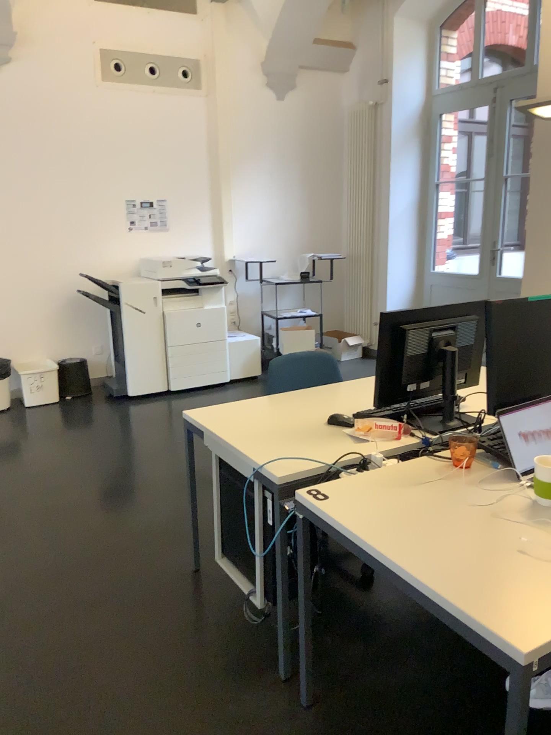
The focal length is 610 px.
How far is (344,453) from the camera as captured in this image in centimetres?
205

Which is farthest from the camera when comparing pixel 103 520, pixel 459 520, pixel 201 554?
pixel 103 520

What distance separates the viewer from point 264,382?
115 inches

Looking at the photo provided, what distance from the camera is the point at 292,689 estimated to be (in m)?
1.99

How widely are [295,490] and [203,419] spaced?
0.69 meters

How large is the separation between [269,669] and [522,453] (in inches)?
43.9

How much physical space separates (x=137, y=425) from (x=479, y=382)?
310 cm

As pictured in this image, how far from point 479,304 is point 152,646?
1.67 meters

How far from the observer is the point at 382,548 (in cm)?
147

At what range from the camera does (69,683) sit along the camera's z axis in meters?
2.05

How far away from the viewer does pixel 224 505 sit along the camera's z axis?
238cm

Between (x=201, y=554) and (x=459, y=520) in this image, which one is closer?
(x=459, y=520)

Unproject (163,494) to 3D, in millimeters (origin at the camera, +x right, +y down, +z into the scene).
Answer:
(-624, 757, 3441)

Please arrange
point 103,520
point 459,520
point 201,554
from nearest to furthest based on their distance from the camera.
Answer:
1. point 459,520
2. point 201,554
3. point 103,520

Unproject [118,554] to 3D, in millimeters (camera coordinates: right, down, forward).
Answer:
(-722, 898, 2816)

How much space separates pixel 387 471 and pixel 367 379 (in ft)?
3.71

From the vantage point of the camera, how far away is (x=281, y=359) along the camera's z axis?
301 cm

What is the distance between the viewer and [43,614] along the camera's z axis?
239 cm

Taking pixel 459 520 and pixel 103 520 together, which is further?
pixel 103 520

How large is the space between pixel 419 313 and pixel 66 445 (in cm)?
291

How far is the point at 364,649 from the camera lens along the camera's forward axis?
85.4 inches

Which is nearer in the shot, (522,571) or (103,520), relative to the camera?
(522,571)

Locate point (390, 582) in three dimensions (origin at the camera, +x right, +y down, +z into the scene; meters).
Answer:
(0.46, 0.89, 2.44)
